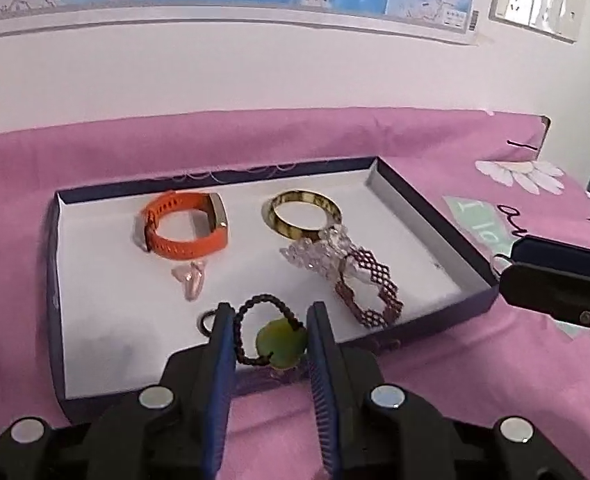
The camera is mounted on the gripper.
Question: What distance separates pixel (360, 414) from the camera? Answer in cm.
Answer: about 8 cm

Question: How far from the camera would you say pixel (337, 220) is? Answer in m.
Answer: about 0.36 m

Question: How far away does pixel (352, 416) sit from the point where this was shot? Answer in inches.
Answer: about 3 in

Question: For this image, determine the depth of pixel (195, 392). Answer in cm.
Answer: about 9 cm

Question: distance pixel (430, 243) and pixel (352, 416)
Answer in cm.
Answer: about 30 cm

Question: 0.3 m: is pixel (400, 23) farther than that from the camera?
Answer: yep

